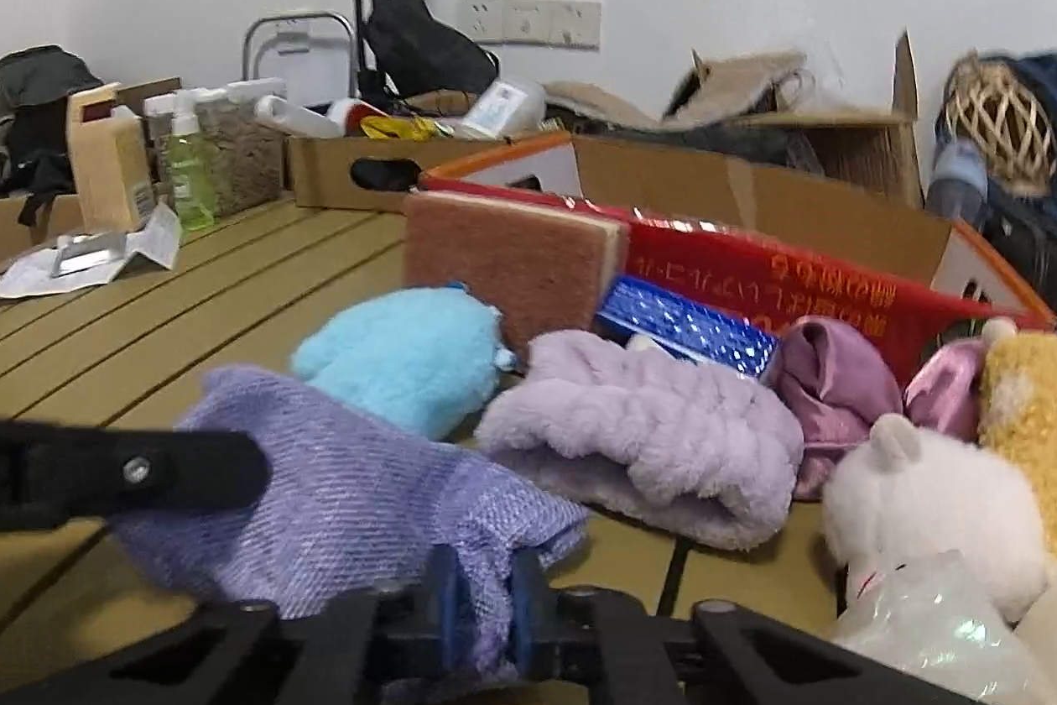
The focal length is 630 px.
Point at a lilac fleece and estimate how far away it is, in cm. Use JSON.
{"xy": [642, 439], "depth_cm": 17.7}
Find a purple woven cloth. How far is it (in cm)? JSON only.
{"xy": [348, 498], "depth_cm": 14.3}
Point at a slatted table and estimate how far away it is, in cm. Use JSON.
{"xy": [88, 347], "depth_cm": 30.5}
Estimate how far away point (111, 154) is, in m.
0.460
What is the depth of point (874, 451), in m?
0.155
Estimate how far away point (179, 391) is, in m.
0.265
